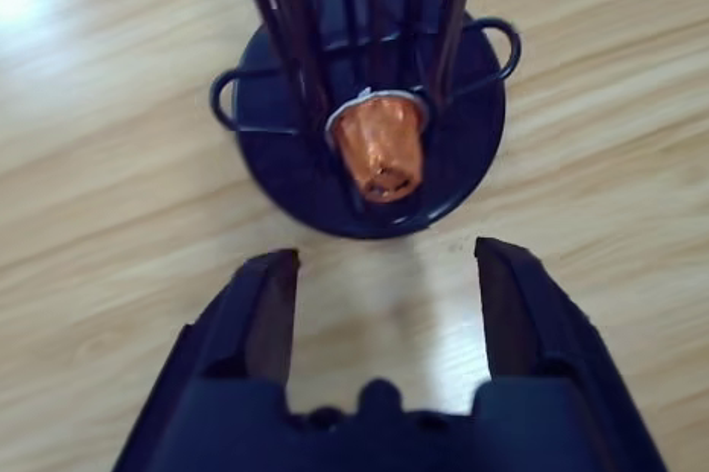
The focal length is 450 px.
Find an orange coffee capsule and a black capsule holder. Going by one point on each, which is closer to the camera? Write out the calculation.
Orange coffee capsule: at (381, 151), depth ~ 14.8 cm
Black capsule holder: at (277, 154), depth ~ 18.2 cm
Compare the depths: 14.8 < 18.2
Closer to the camera: orange coffee capsule
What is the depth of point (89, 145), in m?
0.191
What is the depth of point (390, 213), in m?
0.179
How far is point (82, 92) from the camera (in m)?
0.193
